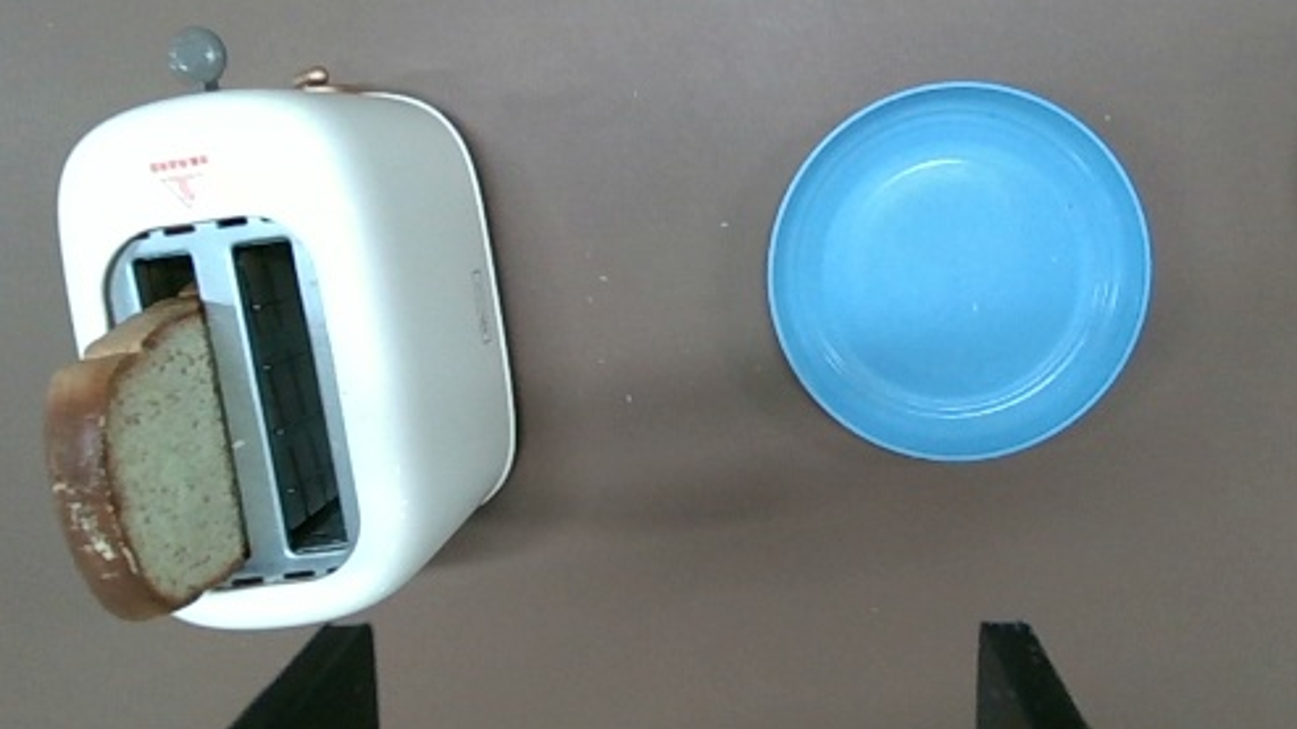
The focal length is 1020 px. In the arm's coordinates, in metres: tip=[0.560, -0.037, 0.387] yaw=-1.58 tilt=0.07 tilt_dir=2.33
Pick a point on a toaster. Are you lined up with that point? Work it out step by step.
Toaster: at (319, 209)
Where the gripper would land: (763, 273)
Error right in the image: about -0.168 m
Error up in the image: about 0.051 m
Image right, in the arm's axes = (cos(yaw), sin(yaw)) = (cos(-1.58), sin(-1.58)) = (-0.009, -1.000)
Image up, in the arm's axes = (-sin(yaw), cos(yaw)) = (1.000, -0.009)
Move = error right * image right + error up * image up = -0.168 * (-0.009, -1.000) + 0.051 * (1.000, -0.009) = (0.053, 0.168) m
Target = tip + move = (0.560, -0.037) + (0.053, 0.168) = (0.613, 0.131) m
Length of the move = sqrt(0.053^2 + 0.168^2) = 0.176 m
Lined up (within 0.02 m)? 0.176 >= 0.02, so no
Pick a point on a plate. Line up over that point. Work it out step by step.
Plate: at (961, 246)
Where the gripper would land: (763, 273)
Error right in the image: about 0.106 m
Error up in the image: about 0.015 m
Image right, in the arm's axes = (cos(yaw), sin(yaw)) = (cos(-1.58), sin(-1.58)) = (-0.009, -1.000)
Image up, in the arm's axes = (-sin(yaw), cos(yaw)) = (1.000, -0.009)
Move = error right * image right + error up * image up = 0.106 * (-0.009, -1.000) + 0.015 * (1.000, -0.009) = (0.014, -0.106) m
Target = tip + move = (0.560, -0.037) + (0.014, -0.106) = (0.574, -0.143) m
Length of the move = sqrt(0.014^2 + (-0.106)^2) = 0.107 m
Lined up to begin with (within 0.02 m)? 0.107 >= 0.02, so no
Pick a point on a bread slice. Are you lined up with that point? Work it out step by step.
Bread slice: at (138, 432)
Where the gripper would land: (763, 273)
Error right in the image: about -0.214 m
Error up in the image: about -0.022 m
Image right, in the arm's axes = (cos(yaw), sin(yaw)) = (cos(-1.58), sin(-1.58)) = (-0.009, -1.000)
Image up, in the arm's axes = (-sin(yaw), cos(yaw)) = (1.000, -0.009)
Move = error right * image right + error up * image up = -0.214 * (-0.009, -1.000) + (-0.022) * (1.000, -0.009) = (-0.020, 0.214) m
Target = tip + move = (0.560, -0.037) + (-0.020, 0.214) = (0.540, 0.177) m
Length of the move = sqrt((-0.020)^2 + 0.214^2) = 0.215 m
Lined up (within 0.02 m)? 0.215 >= 0.02, so no
